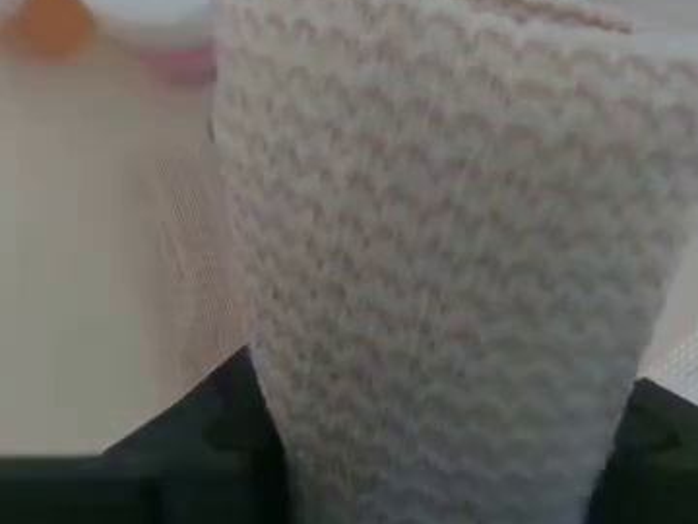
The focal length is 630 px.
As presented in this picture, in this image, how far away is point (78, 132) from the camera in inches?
7.85

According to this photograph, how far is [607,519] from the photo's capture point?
69 millimetres

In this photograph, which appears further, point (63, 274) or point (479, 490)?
point (63, 274)

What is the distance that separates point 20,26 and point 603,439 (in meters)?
0.167

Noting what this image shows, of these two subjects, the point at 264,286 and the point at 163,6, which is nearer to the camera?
the point at 264,286

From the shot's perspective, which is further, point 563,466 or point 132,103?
point 132,103

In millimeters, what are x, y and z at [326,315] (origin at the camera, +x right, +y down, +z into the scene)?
(-2, 5, 62)

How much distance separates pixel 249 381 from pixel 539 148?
4.1 cm

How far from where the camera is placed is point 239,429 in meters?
0.063

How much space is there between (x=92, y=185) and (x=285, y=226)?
160mm

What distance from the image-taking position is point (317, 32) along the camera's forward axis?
0.178 ft

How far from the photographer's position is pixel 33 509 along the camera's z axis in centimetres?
3.4

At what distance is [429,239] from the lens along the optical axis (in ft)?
0.188

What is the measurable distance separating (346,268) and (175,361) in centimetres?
16.4

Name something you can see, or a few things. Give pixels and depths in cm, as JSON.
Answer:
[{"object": "cream gauze roll", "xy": [460, 229], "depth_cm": 5.7}]

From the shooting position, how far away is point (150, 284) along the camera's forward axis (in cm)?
20.6

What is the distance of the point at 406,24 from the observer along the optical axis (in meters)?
0.051

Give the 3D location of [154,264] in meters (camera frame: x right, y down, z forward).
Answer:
(-0.064, 0.001, 0.206)
